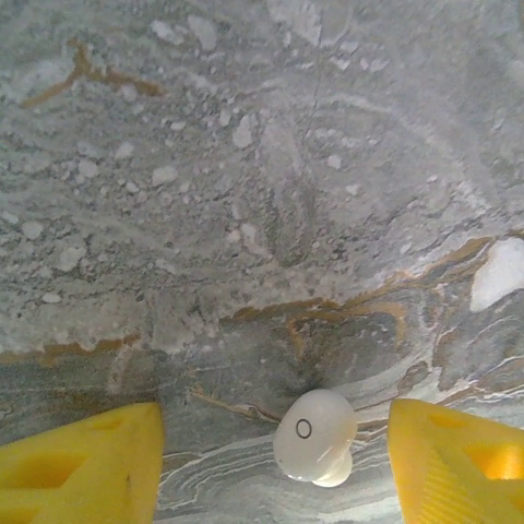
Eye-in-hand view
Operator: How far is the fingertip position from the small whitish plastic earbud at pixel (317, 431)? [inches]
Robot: 0.4 in
